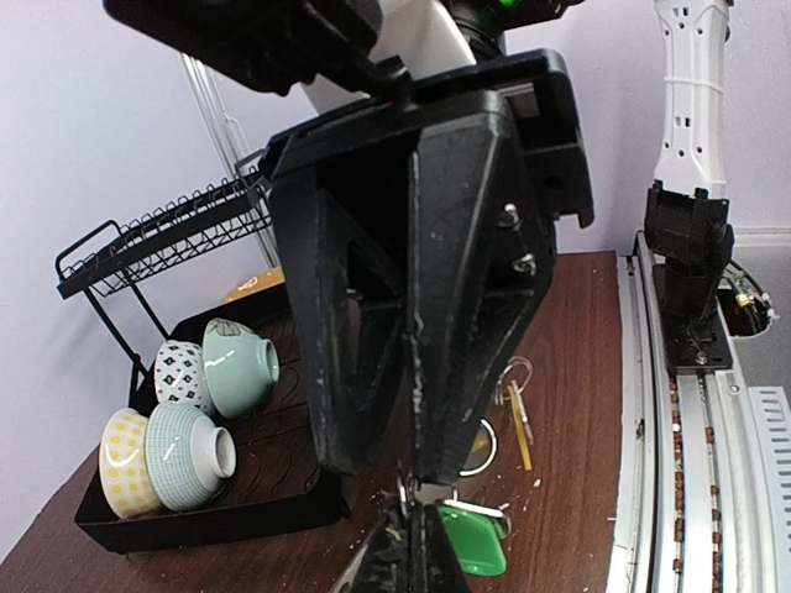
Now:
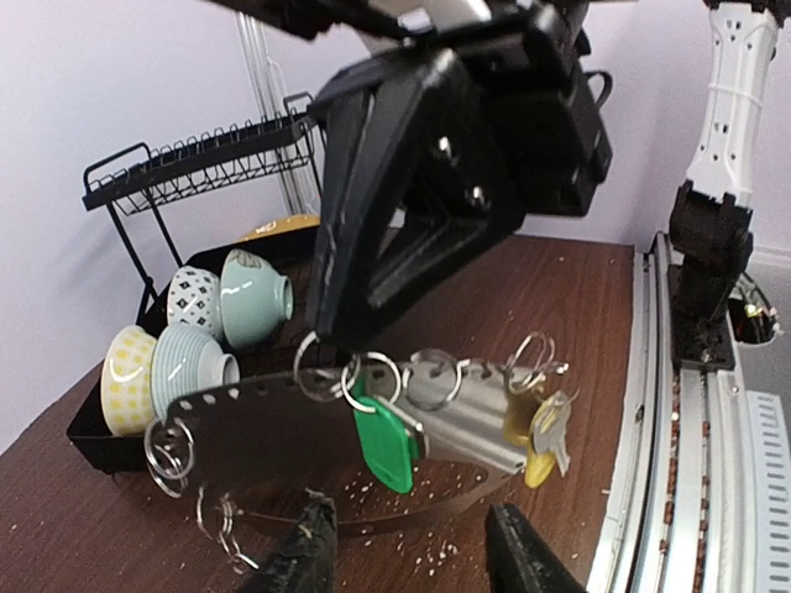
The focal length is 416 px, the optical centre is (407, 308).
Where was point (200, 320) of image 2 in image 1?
[189, 394]
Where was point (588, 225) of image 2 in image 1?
[568, 238]
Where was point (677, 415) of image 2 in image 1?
[679, 426]
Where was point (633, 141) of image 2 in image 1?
[598, 144]
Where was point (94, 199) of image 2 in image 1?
[69, 287]
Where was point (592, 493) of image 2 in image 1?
[598, 522]
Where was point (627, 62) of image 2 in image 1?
[579, 65]
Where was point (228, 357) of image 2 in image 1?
[219, 431]
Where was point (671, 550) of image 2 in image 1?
[685, 568]
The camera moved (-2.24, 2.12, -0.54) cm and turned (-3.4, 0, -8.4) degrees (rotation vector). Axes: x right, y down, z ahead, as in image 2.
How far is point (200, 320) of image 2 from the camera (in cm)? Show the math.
In image 1: (189, 394)
Lens distortion: too large to triangulate
Depth ≈ 42.4 cm
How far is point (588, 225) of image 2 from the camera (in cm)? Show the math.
In image 1: (568, 238)
Lens distortion: too large to triangulate
Depth ≈ 61.0 cm
